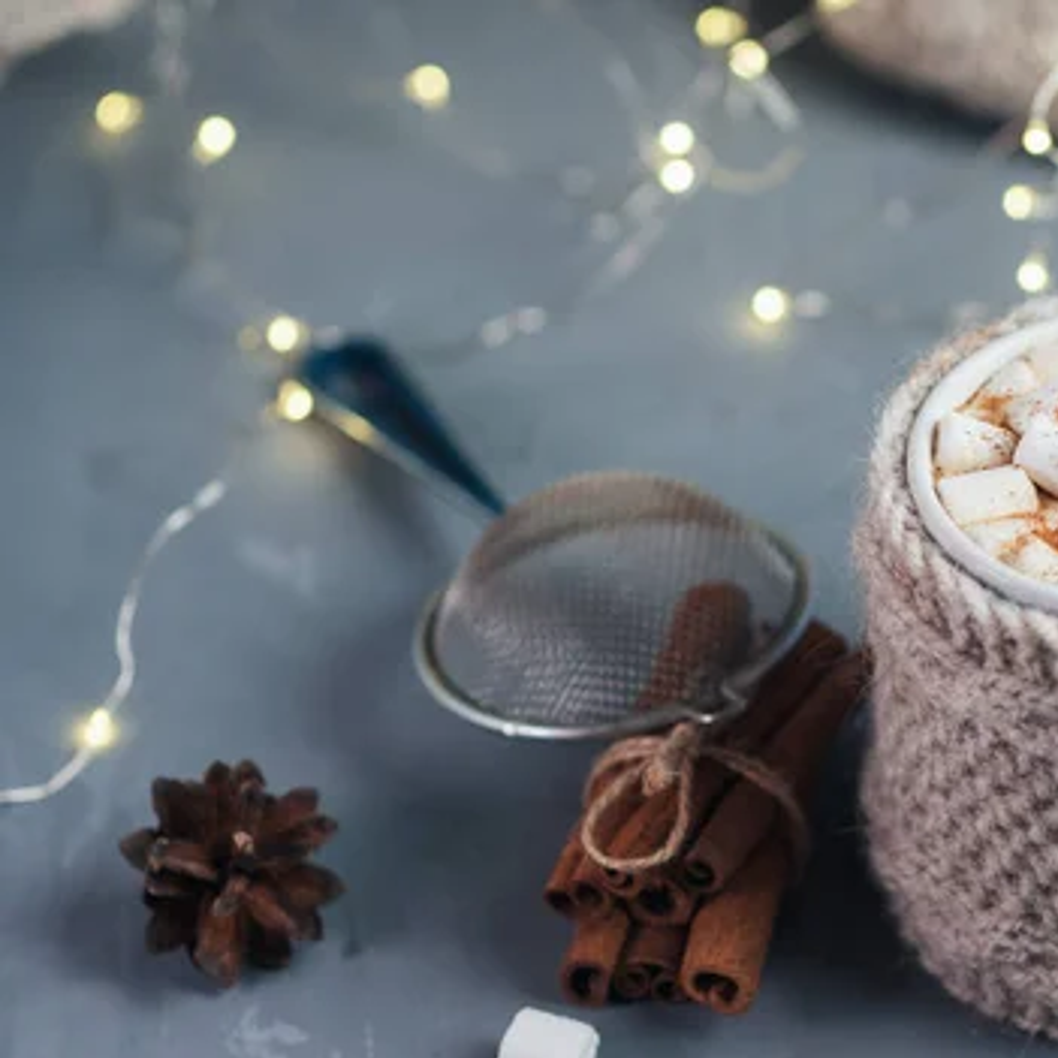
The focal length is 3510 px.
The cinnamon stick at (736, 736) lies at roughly 63.2 centimeters from the camera.
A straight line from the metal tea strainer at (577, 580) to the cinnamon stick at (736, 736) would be 5.0 centimeters long.
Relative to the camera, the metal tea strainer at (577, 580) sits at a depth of 65.9 centimeters.
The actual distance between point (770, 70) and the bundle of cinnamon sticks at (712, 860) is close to 28.0 centimeters.
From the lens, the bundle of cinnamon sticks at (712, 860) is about 60.8 centimeters away.
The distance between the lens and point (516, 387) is 75.1 centimeters.
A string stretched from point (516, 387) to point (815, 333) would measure 6.5 centimeters.
